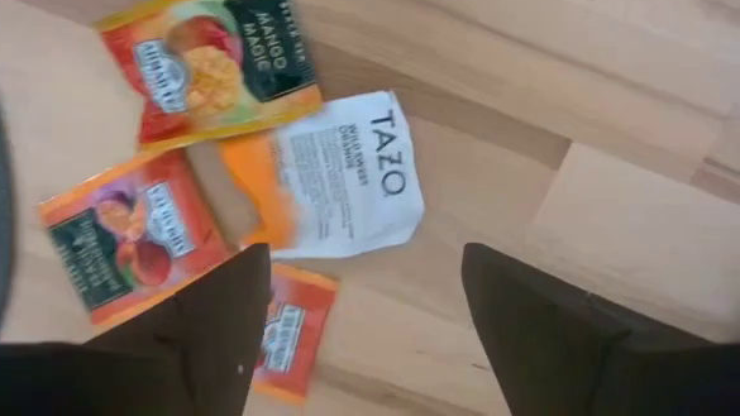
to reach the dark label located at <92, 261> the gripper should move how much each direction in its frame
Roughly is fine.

left 122 mm; down 42 mm; forward 71 mm

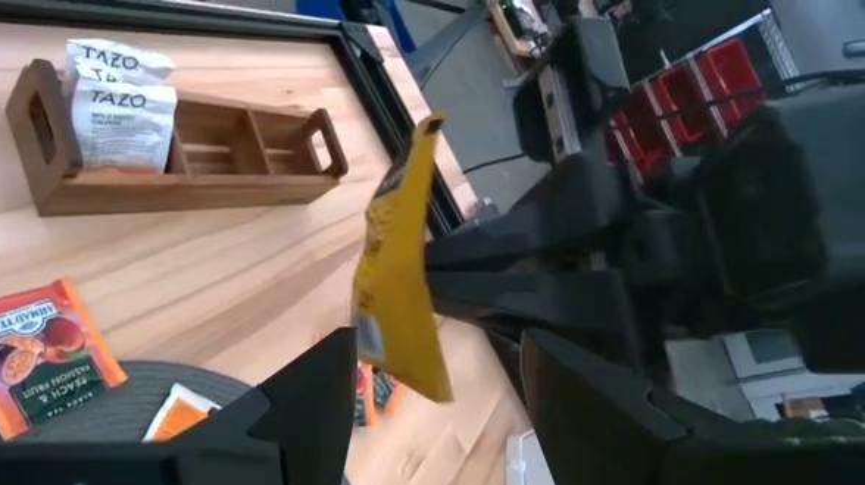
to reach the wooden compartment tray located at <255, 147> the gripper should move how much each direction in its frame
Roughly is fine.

left 134 mm; up 14 mm; forward 323 mm

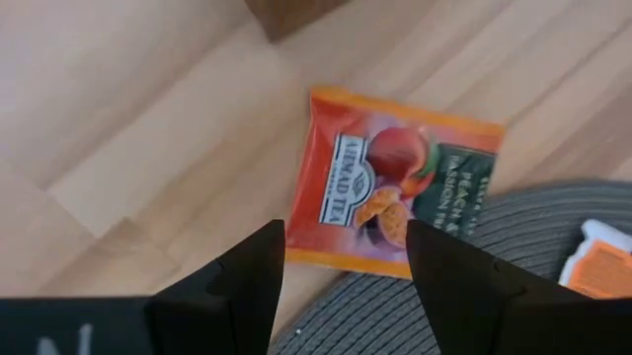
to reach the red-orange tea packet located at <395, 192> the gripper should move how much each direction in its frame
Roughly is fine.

right 19 mm; up 10 mm; forward 16 mm

